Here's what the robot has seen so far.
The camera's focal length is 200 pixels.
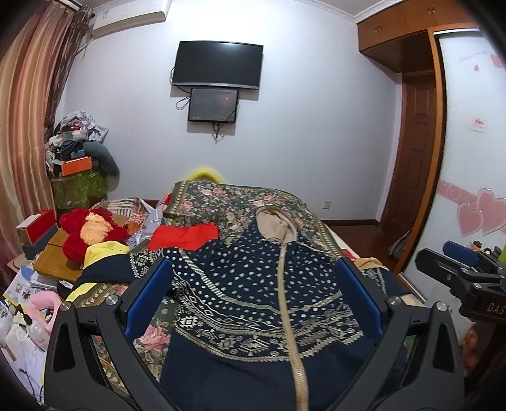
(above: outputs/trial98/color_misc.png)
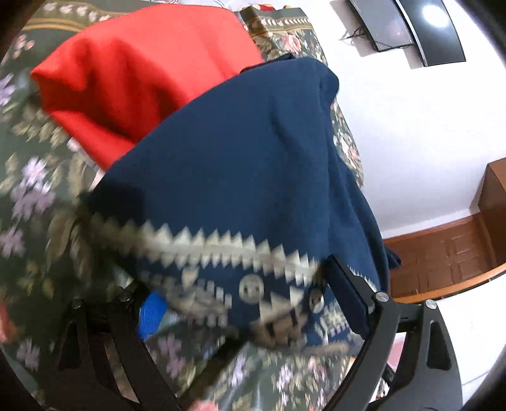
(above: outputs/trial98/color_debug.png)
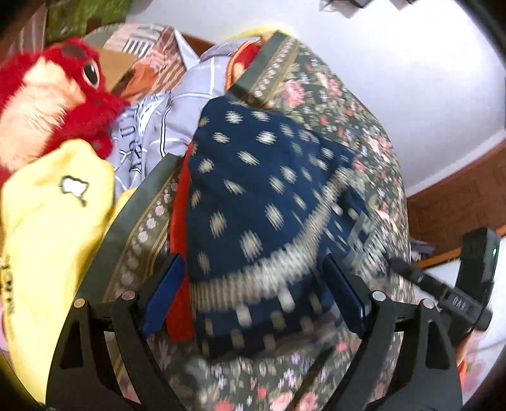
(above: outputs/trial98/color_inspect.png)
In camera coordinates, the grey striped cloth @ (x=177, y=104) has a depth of 24.1 cm.
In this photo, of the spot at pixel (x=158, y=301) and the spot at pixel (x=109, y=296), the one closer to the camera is the spot at pixel (x=158, y=301).
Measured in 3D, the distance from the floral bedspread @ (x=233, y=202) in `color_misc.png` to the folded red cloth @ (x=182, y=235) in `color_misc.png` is 36.4 cm.
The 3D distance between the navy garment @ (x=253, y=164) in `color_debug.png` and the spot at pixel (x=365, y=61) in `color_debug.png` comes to 135.1 cm.
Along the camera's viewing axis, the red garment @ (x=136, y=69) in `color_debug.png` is 6.4 cm out.
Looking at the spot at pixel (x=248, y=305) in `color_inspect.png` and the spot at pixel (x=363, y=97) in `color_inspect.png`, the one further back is the spot at pixel (x=363, y=97) in `color_inspect.png`.
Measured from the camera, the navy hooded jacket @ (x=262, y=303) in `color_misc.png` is 38.6 cm away.
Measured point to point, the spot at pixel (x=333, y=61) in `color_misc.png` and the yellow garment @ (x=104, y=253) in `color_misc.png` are 226.9 cm apart.
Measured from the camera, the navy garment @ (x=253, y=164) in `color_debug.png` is 9.0 cm away.
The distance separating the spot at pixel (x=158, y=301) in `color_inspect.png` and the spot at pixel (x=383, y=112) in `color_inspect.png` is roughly 165.4 cm.
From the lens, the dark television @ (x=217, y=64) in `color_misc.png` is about 128.2 cm away.
